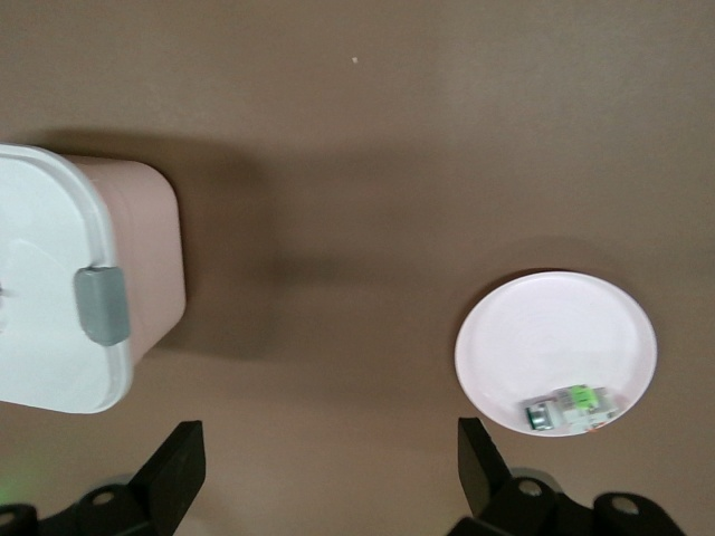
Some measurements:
Query: Relative to the camera, is pixel <146, 441> farther off than the pink plate at <582, 323>? True or false?
Result: True
Query: Please compare pixel <64, 70> and pixel <585, 61> and say which is nearer to the camera.
Result: That would be pixel <585, 61>.
Query: Straight-line distance, the pink plate at <582, 323> to pixel <88, 206>?
Result: Roughly 44.5 centimeters in a straight line.
